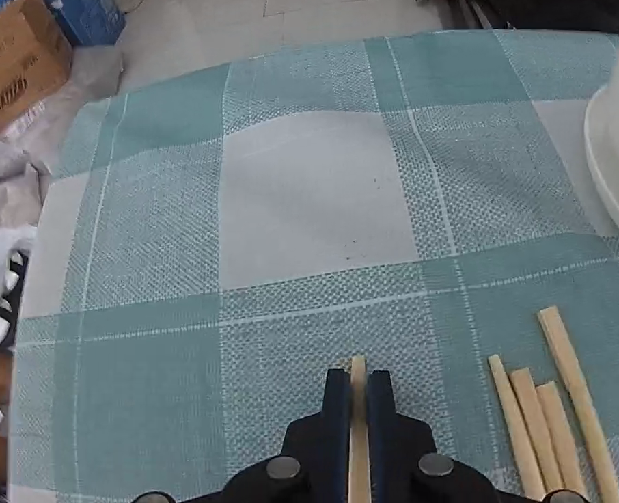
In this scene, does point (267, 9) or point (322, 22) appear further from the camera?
point (267, 9)

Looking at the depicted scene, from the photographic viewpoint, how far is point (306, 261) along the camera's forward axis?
144 mm

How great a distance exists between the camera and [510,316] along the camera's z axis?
0.401 feet

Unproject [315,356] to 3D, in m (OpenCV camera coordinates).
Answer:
(0.002, 0.033, 0.129)

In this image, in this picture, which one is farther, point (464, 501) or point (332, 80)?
point (332, 80)

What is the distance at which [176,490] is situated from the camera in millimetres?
115

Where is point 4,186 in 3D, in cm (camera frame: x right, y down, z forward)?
(-68.0, -15.4, 74.7)

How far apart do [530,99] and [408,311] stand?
117 millimetres

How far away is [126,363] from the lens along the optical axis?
0.14 meters

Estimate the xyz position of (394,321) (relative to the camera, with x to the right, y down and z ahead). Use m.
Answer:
(0.027, 0.022, 0.129)

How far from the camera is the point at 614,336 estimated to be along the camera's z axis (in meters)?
0.11

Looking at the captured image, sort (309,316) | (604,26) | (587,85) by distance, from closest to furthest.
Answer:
(309,316)
(587,85)
(604,26)

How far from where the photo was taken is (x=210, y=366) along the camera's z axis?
0.437 ft

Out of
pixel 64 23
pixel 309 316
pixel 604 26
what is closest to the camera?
pixel 309 316

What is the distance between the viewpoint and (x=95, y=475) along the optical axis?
120 millimetres

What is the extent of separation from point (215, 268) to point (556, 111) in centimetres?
16.0

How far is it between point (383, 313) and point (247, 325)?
0.04 metres

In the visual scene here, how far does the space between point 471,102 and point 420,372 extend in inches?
4.67

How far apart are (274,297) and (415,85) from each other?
11.4 cm

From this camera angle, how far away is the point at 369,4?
2.937 feet

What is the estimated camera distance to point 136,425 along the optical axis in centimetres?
12.7

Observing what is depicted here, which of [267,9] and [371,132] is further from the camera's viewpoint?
[267,9]

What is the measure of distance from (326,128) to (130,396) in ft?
0.42
